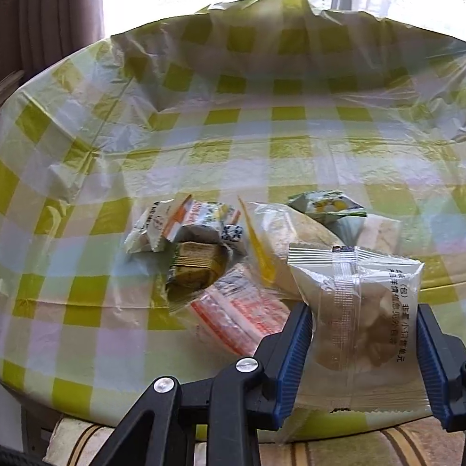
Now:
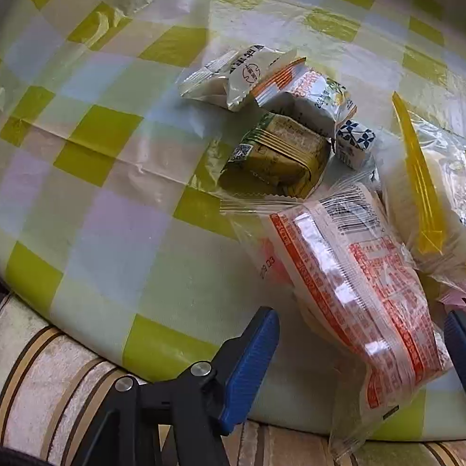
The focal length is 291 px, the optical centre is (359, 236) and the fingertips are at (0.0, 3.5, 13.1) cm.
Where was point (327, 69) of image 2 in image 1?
[213, 191]
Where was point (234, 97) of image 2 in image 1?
[154, 243]
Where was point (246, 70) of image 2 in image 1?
[155, 222]
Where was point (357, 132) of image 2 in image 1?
[231, 231]
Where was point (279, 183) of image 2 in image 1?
[200, 285]
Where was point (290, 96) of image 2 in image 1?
[186, 227]
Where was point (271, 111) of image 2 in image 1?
[179, 242]
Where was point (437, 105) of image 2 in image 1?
[305, 174]
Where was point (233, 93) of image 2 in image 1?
[152, 240]
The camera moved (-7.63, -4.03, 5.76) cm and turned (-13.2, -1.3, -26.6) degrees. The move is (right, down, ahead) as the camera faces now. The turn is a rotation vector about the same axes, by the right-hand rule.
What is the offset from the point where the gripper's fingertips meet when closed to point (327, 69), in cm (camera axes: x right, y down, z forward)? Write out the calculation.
In image 1: (213, 191)
Lens distortion: too large to triangulate
Estimated depth: about 21.6 cm
Right of the camera: about -2.8 cm
Down from the camera: about -14.1 cm
Offset = (right, down, depth) - fingertips = (-2.8, -14.1, 21.6) - (0.0, 3.5, 13.1) = (-2.8, -17.6, 8.5) cm
Would the fingertips close on that exact spot? no
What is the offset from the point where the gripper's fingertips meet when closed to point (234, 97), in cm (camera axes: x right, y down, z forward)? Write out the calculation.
In image 1: (154, 243)
Lens distortion: too large to triangulate
Estimated depth: about 14.2 cm
Right of the camera: about -7.2 cm
Down from the camera: about -7.9 cm
Offset = (right, down, depth) - fingertips = (-7.2, -7.9, 14.2) - (0.0, 3.5, 13.1) = (-7.2, -11.4, 1.1) cm
Would the fingertips close on that exact spot? no
